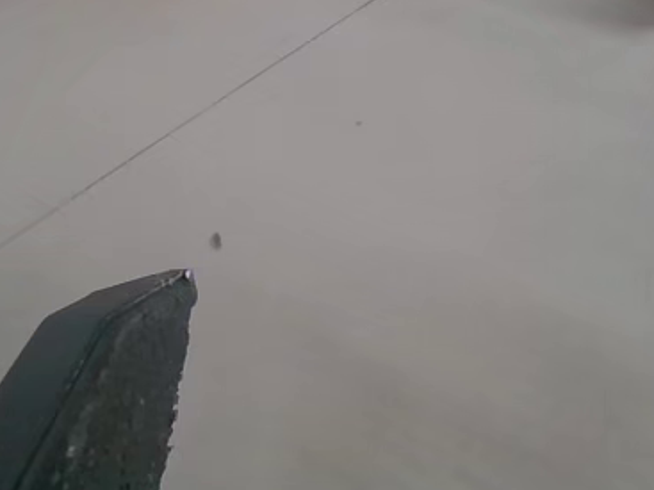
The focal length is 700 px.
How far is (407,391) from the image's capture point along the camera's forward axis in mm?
185

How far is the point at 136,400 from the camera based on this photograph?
3.12 inches

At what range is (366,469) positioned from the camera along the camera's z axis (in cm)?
17.1

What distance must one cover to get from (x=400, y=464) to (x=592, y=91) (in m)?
0.186

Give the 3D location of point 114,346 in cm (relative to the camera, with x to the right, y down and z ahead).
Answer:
(-2.2, 1.0, 7.4)

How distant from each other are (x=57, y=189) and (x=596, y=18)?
25.0 cm

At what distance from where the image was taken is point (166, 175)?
0.893 feet

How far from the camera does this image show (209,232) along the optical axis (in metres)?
0.246

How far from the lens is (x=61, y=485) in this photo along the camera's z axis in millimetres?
62

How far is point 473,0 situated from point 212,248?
0.199 meters

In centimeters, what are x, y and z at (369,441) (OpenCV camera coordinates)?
(1.1, 4.9, 17.6)

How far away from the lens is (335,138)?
0.914ft

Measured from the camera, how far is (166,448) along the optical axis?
89 millimetres

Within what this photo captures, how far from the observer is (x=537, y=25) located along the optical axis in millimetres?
326

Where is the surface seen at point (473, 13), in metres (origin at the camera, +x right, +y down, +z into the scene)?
(0.072, -0.114, 0.339)
